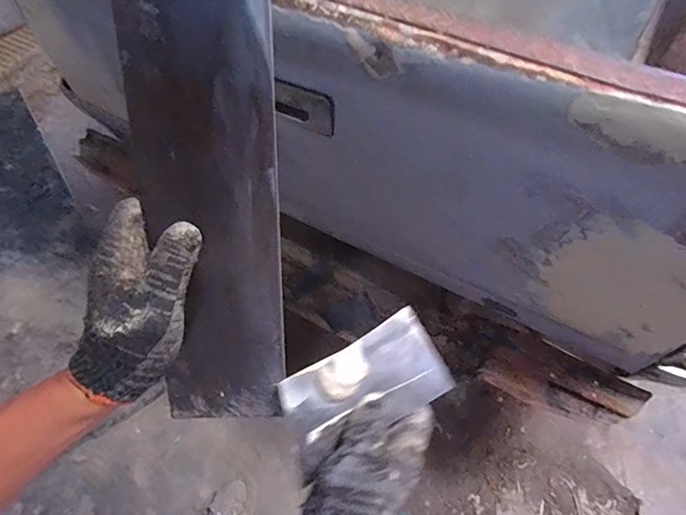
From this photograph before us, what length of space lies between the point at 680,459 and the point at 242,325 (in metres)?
1.515

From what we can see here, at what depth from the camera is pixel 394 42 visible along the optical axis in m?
0.523

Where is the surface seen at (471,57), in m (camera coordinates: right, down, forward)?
(0.140, -0.216, 0.498)

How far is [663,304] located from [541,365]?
12.36 inches

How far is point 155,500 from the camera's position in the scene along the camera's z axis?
1.246 metres

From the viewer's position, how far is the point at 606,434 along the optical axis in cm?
138.8

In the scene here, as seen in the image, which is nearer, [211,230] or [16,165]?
[211,230]

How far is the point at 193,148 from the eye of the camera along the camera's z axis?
0.944 ft

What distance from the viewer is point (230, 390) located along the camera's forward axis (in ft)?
1.140

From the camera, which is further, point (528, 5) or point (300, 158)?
point (528, 5)

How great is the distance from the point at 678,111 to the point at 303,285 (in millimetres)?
918

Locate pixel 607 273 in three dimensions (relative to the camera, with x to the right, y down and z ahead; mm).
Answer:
(362, 22, 628)

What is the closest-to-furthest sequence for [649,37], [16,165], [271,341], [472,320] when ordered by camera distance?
1. [271,341]
2. [472,320]
3. [649,37]
4. [16,165]

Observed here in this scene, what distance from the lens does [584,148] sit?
20.18 inches

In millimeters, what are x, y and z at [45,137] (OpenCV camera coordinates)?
(-1274, -515, 1968)

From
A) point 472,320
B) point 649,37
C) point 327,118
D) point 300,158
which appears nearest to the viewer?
point 327,118

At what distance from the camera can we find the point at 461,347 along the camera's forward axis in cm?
100.3

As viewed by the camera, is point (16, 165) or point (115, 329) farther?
point (16, 165)

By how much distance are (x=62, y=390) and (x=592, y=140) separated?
0.538m

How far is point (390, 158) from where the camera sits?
0.723m

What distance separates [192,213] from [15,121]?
85.12 inches

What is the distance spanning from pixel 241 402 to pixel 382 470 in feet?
0.382

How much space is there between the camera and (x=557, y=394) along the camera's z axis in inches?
34.26
